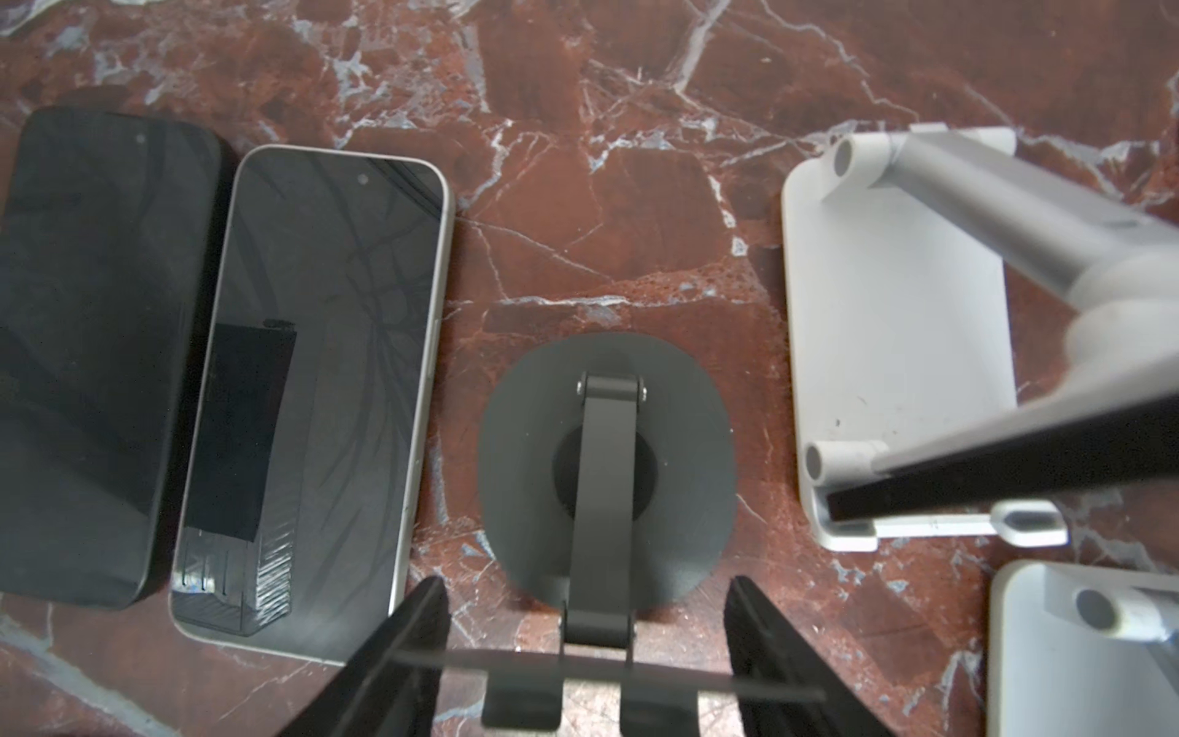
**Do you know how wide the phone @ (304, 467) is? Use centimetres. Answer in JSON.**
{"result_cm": 7.2}

